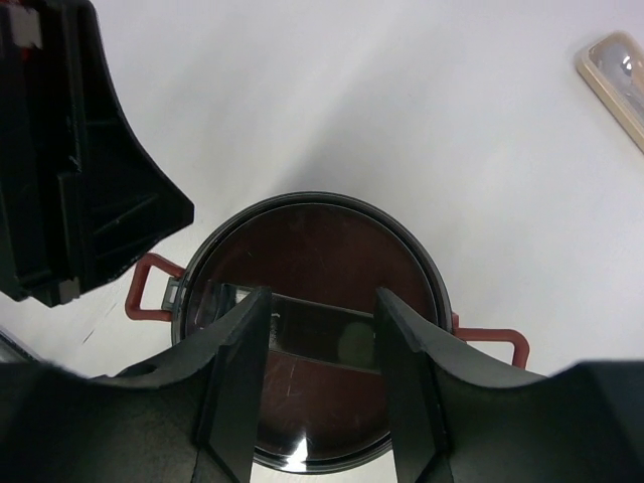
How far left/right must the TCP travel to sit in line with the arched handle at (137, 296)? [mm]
left: 107 mm
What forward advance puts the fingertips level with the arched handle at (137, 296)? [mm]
about 42 mm
